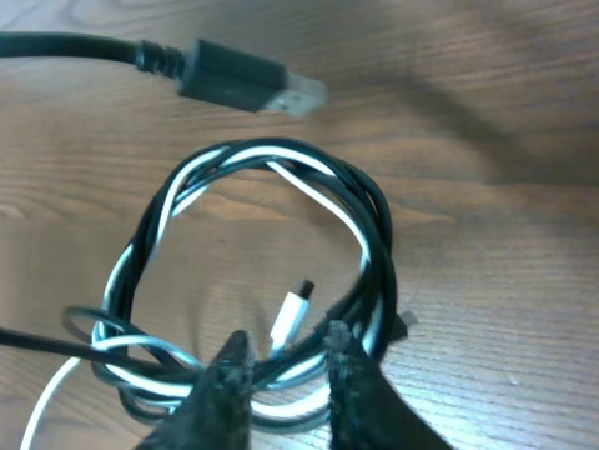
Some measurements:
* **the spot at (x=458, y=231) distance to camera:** 0.230 m.
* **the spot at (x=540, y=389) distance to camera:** 0.200 m.
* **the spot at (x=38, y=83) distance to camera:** 0.478 m.
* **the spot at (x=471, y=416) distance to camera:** 0.212 m.
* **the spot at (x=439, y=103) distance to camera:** 0.247 m.
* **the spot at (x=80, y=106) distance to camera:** 0.426 m.
